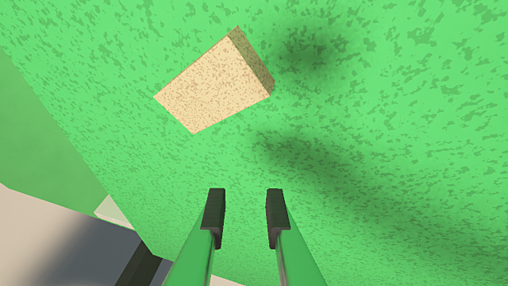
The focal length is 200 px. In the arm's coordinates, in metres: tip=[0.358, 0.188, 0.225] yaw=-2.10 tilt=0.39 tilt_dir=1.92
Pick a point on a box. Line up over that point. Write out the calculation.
Box: pixel (217, 83)
Where the gripper would land: (279, 87)
Offset right in the picture ≈ -0.054 m
Offset up in the picture ≈ 0.010 m
Picture right, in the arm's axes = (cos(yaw), sin(yaw)) = (cos(-2.10), sin(-2.10)) = (-0.505, -0.863)
Picture up, in the arm's axes = (-sin(yaw), cos(yaw)) = (0.863, -0.505)
Move = offset right * picture right + offset up * picture up = -0.054 * (-0.505, -0.863) + 0.010 * (0.863, -0.505) = (0.036, 0.042) m
Goal = tip + move = (0.358, 0.188) + (0.036, 0.042) = (0.394, 0.230) m
Distance to move = sqrt(0.036^2 + 0.042^2) = 0.055 m
Lined up to begin with (within 0.02 m)? 0.055 >= 0.02, so no
